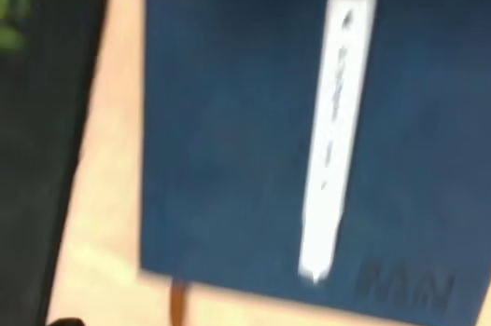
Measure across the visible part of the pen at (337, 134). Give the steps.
Actual span ≈ 1.6 cm
Endpoints: (313, 131), (353, 137)
Span in the image = √((353 - 313)² + (137 - 131)²) = 40 px
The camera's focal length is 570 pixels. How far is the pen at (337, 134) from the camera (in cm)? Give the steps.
Depth = focal length × actual span / span in the image = 570 × 1.6 / 40 = 22.8 cm
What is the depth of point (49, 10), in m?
0.231
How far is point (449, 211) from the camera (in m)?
0.233
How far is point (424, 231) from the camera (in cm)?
23.8
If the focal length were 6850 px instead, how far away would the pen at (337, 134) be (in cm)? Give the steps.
Depth = focal length × actual span / span in the image = 6850 × 1.6 / 40 = 274.0 cm
